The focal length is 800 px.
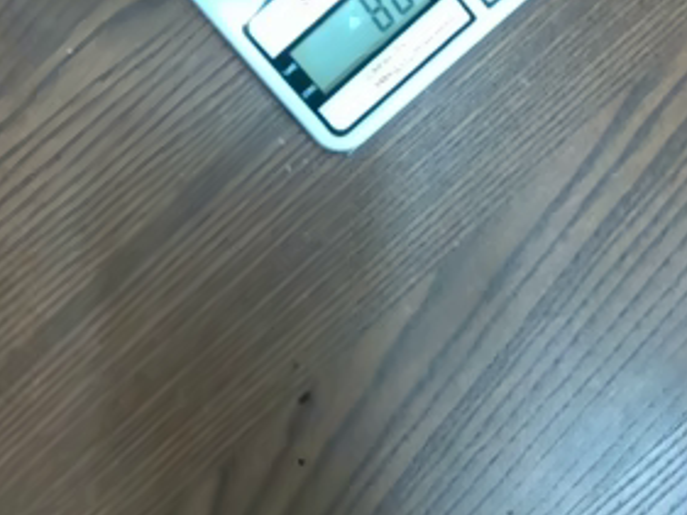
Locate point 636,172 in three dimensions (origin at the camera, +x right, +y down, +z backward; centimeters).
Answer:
(11.7, -3.4, -31.4)

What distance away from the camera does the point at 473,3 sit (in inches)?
11.30

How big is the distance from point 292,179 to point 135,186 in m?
0.06

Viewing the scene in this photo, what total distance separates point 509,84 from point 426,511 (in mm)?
179

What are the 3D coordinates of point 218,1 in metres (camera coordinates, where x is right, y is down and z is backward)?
(-0.044, -0.091, -0.279)

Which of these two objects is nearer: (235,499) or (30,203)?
(30,203)

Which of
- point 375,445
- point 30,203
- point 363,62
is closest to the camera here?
point 363,62

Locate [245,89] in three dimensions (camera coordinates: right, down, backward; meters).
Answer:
(-0.038, -0.065, -0.305)

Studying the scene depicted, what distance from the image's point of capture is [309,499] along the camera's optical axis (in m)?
0.33

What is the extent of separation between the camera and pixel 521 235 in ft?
1.04

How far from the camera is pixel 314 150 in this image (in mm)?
309

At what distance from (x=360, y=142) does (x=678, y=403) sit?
0.17m

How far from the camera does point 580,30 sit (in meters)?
0.30

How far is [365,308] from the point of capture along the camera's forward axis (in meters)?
0.32

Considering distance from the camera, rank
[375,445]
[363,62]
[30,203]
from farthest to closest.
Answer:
[375,445], [30,203], [363,62]

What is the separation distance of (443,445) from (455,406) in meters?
0.02

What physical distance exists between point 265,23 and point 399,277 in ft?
0.36

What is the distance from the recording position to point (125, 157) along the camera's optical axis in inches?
12.12

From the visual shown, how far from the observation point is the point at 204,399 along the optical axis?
32.4cm

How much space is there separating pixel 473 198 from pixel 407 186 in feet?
0.09

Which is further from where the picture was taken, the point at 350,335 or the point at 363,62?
the point at 350,335

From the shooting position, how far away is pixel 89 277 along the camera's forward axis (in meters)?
0.32

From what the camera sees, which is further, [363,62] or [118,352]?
[118,352]
